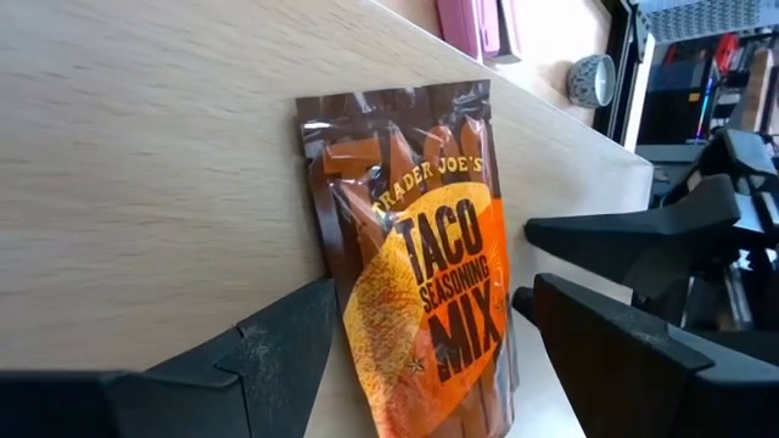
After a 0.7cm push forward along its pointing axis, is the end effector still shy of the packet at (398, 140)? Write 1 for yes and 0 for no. 1
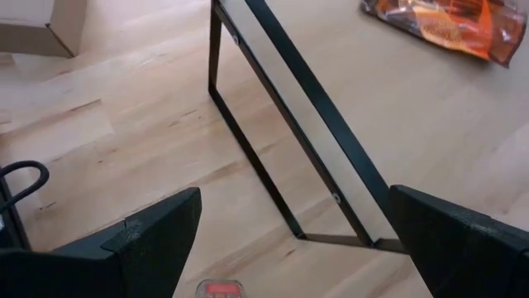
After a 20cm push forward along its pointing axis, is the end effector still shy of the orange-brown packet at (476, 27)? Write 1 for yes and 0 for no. 0
